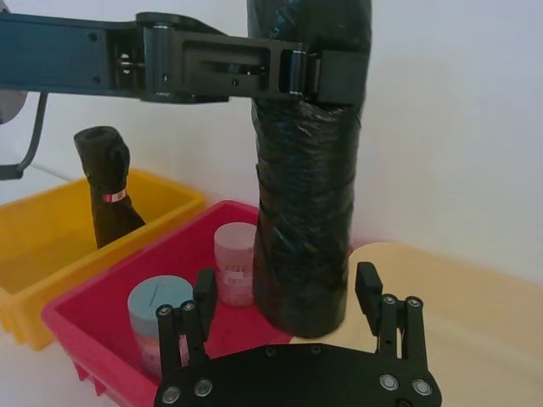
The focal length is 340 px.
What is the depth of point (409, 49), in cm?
28.5
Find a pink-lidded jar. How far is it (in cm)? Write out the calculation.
Pixel: (234, 237)
Edge pixels: (235, 222), (235, 305)
Size in pixels = 305 - 222 = 83 px
Real size ≈ 9.0 cm
Distance from the camera = focal length * real size / size in pixels = 340 * 9.0 / 83 = 36.9 cm
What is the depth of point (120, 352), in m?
0.307
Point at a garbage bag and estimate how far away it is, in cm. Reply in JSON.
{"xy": [103, 150], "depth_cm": 34.8}
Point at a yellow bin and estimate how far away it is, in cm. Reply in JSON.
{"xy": [49, 254], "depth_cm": 42.2}
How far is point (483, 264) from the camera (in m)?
0.326
